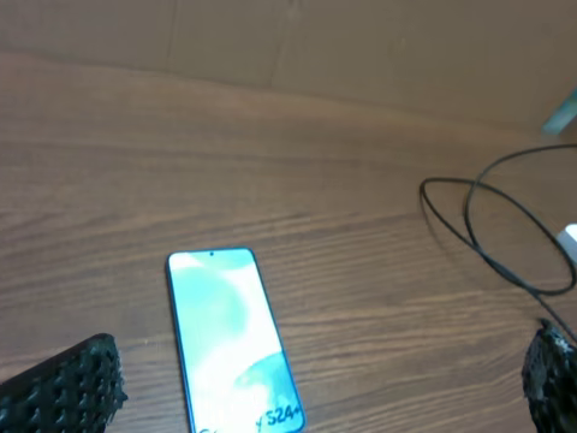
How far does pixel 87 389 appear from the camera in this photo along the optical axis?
3.20 inches

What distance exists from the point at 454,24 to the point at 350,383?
56.3cm

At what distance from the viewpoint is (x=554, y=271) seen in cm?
50.1

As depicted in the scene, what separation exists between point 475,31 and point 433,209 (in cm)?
34.0

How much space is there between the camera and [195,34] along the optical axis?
505 millimetres

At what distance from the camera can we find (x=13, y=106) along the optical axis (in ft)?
1.325

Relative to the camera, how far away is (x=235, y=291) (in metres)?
0.322

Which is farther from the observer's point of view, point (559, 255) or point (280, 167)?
point (559, 255)

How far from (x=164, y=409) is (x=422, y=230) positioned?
13.48 inches

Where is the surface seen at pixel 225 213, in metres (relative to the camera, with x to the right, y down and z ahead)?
(-0.062, -0.003, 0.390)

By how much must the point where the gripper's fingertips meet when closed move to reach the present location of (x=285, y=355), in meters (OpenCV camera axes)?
(-0.007, 0.071, 0.201)

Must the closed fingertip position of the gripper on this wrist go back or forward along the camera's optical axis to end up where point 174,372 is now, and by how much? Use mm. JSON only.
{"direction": "forward", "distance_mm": 178}

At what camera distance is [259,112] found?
539mm

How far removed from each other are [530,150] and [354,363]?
675 mm

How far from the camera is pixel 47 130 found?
0.395 m

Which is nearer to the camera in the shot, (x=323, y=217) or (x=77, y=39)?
(x=323, y=217)

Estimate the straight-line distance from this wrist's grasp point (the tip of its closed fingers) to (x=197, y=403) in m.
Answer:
0.195

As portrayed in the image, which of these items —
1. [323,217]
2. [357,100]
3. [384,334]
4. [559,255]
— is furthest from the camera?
[357,100]

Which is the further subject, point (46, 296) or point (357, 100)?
point (357, 100)

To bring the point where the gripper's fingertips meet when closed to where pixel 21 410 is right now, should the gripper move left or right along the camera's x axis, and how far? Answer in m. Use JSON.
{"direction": "left", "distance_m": 0.047}

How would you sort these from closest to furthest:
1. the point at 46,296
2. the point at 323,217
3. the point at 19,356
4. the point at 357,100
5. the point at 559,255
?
the point at 19,356 → the point at 46,296 → the point at 323,217 → the point at 559,255 → the point at 357,100

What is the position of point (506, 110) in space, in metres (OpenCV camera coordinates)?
(0.449, -0.219, 0.775)

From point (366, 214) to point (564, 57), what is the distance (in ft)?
1.949

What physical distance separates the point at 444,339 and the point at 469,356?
28 mm

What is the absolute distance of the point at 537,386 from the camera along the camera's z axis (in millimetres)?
84

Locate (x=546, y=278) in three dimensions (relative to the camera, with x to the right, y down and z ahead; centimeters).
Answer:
(33.2, 8.0, 48.1)

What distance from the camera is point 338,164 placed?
0.511m
